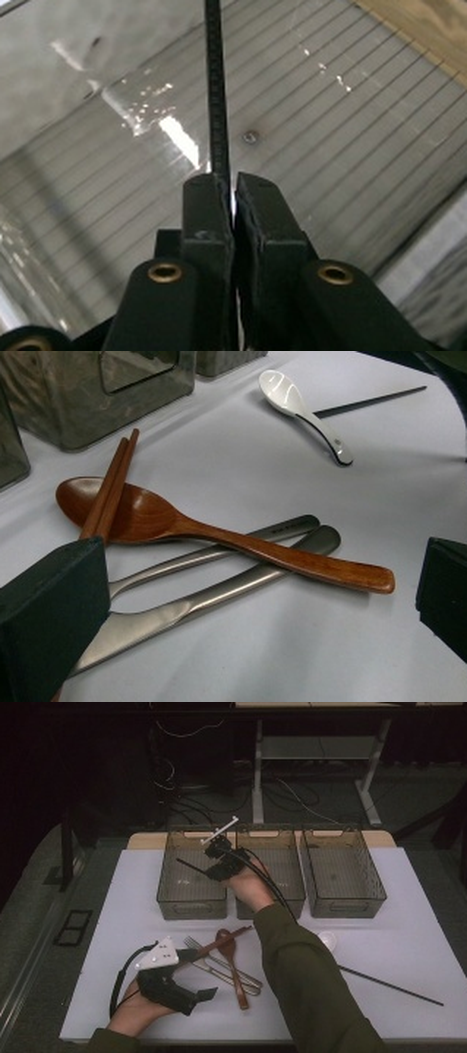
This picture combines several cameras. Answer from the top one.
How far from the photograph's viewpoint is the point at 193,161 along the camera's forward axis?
0.679 ft

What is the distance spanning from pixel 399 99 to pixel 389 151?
3.3 centimetres

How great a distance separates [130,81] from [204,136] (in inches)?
2.12

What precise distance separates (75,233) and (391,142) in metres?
0.163

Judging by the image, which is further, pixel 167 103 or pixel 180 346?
pixel 167 103

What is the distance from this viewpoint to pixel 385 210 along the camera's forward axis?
204 mm

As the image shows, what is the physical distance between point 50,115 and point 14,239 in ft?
0.214

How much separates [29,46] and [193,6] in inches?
3.84

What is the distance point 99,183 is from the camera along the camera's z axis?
0.652ft

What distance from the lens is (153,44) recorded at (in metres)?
0.226

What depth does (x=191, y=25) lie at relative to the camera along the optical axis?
0.238m

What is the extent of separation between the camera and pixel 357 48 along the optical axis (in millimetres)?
243

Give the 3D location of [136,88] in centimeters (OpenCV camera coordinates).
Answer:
(-5.3, -4.7, 22.2)

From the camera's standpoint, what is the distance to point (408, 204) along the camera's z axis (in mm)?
206

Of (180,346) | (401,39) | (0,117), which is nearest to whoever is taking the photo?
(180,346)

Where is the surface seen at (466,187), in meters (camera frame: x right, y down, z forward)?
(0.111, 0.006, 0.214)

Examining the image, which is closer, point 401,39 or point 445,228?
point 445,228

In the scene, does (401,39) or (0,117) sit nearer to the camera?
(0,117)

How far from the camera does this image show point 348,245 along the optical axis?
0.195 meters

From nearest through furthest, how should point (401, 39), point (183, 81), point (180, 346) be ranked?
point (180, 346) → point (183, 81) → point (401, 39)

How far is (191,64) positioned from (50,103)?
8.0 centimetres

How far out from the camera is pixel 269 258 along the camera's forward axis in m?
0.074

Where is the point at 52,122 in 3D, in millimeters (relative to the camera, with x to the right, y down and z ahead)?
(-96, -28, 209)
